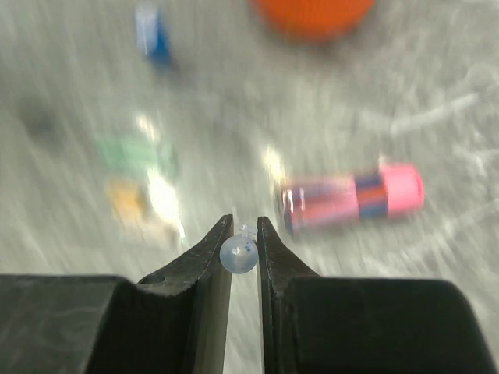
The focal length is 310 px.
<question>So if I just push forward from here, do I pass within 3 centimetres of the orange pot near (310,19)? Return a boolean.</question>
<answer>False</answer>
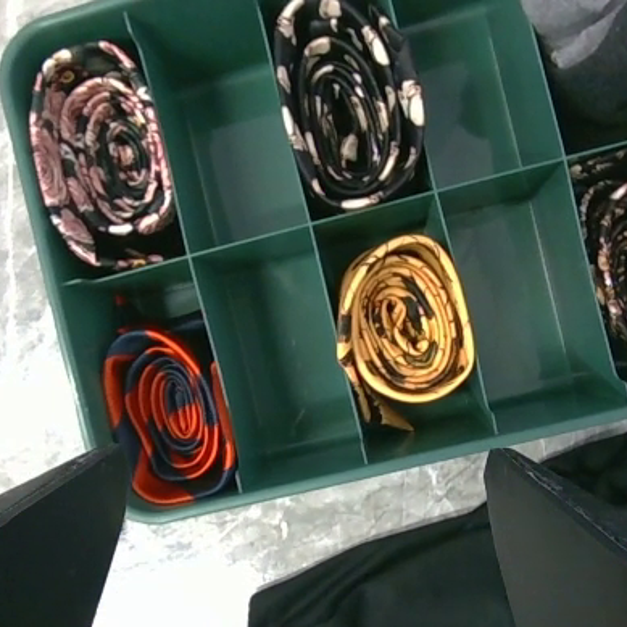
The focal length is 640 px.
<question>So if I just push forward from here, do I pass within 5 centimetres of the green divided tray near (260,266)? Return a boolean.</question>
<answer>False</answer>
